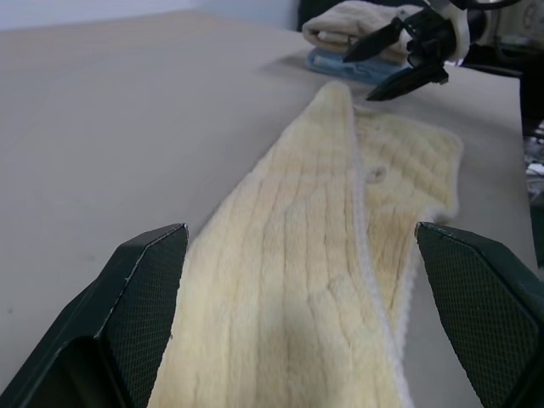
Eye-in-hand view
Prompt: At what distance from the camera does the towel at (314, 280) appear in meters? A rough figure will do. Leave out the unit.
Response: 0.18

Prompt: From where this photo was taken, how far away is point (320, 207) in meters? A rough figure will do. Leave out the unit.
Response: 0.23

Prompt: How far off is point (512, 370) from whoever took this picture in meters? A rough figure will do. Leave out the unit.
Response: 0.06

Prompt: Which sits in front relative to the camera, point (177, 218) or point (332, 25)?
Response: point (177, 218)

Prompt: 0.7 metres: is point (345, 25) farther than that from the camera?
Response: No.

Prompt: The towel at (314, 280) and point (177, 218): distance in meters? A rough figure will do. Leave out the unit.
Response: 0.10

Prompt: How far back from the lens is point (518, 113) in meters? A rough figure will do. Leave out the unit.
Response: 0.46

